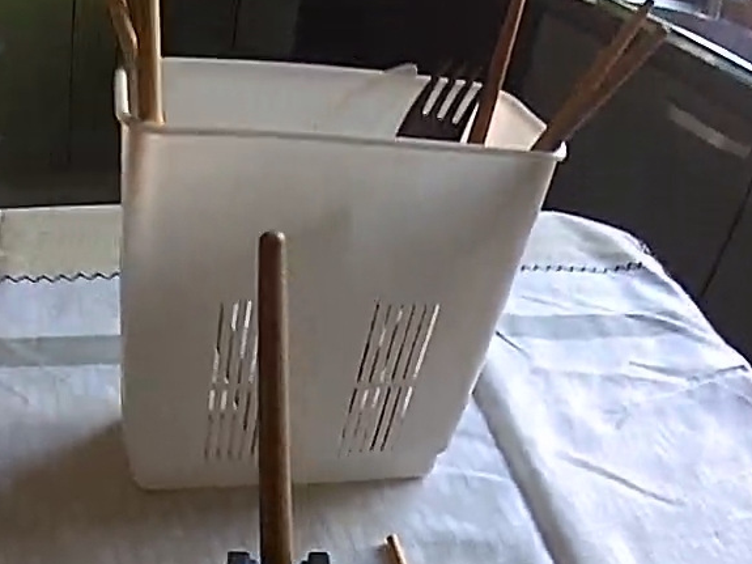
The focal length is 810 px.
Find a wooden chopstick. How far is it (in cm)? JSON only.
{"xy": [276, 454], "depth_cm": 13.2}
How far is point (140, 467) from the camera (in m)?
0.311
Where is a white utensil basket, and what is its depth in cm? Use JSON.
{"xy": [407, 236], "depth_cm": 25.3}
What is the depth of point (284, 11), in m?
1.578
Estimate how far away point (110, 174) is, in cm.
189.6
